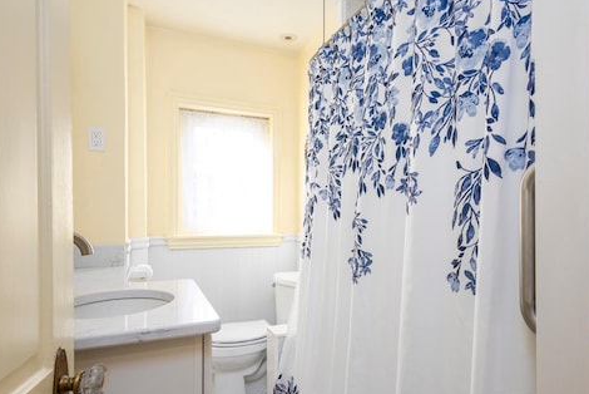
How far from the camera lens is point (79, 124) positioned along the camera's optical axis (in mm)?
1928

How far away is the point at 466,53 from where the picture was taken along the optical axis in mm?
911

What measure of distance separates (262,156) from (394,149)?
176cm

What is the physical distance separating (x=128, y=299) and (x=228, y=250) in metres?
1.33

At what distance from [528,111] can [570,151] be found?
295 millimetres

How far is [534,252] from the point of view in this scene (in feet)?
2.14

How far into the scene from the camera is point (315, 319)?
1.57 m

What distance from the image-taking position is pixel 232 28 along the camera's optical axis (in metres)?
2.61

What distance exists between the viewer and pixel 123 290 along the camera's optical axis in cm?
134

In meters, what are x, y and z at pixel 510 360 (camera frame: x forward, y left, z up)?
(0.74, -0.49, -0.37)

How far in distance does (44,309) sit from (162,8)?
92.2 inches

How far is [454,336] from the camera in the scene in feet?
2.96

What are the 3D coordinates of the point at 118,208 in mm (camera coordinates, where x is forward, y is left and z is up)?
(1962, 912, -71)

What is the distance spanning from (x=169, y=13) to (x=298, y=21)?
823 mm

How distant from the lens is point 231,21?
2533 mm

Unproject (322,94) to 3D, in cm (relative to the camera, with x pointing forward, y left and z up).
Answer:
(171, -14, 47)

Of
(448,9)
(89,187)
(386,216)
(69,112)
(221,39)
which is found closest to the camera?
(69,112)

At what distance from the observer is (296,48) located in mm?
2848

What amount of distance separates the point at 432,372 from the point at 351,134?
2.92 feet

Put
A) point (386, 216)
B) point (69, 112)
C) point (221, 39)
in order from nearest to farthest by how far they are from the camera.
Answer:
point (69, 112) < point (386, 216) < point (221, 39)

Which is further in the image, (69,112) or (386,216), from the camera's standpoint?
(386,216)

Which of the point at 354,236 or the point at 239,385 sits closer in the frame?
the point at 354,236
